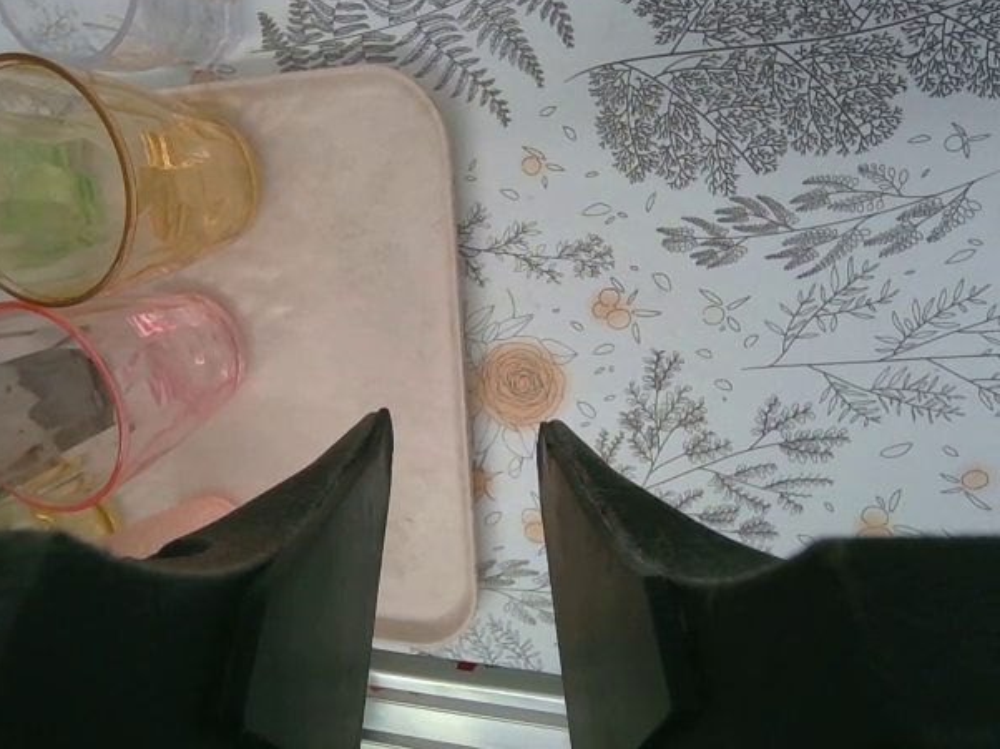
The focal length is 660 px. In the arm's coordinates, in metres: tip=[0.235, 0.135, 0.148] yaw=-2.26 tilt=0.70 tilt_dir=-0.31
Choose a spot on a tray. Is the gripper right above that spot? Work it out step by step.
Tray: pixel (338, 284)
Going straight down, the gripper lands at: (564, 322)
Error right in the picture: about -0.102 m
Error up in the picture: about 0.013 m
Picture right, in the arm's axes = (cos(yaw), sin(yaw)) = (cos(-2.26), sin(-2.26)) = (-0.636, -0.772)
Picture up, in the arm's axes = (-sin(yaw), cos(yaw)) = (0.772, -0.636)
Move = error right * picture right + error up * picture up = -0.102 * (-0.636, -0.772) + 0.013 * (0.772, -0.636) = (0.075, 0.070) m
Goal = tip + move = (0.235, 0.135) + (0.075, 0.070) = (0.310, 0.205) m
Distance to move = sqrt(0.075^2 + 0.070^2) = 0.103 m
Lined up (within 0.02 m)? 0.103 >= 0.02, so no
